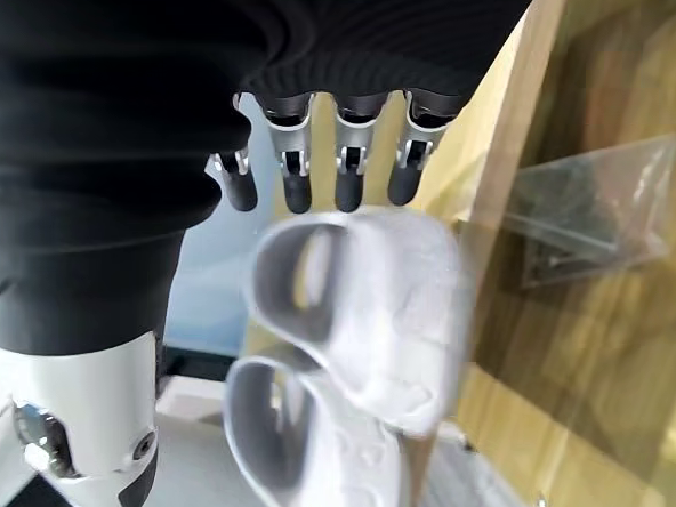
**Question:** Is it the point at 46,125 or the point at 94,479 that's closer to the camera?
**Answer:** The point at 46,125.

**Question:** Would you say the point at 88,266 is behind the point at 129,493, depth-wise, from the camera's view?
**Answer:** No.

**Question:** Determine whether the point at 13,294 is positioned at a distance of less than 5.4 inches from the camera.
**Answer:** Yes.

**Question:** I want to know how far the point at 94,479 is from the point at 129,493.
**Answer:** 0.9 inches.

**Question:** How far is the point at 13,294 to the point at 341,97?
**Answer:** 3.1 inches.

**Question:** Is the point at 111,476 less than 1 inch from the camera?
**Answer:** No.

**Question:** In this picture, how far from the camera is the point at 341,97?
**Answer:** 3.6 inches.

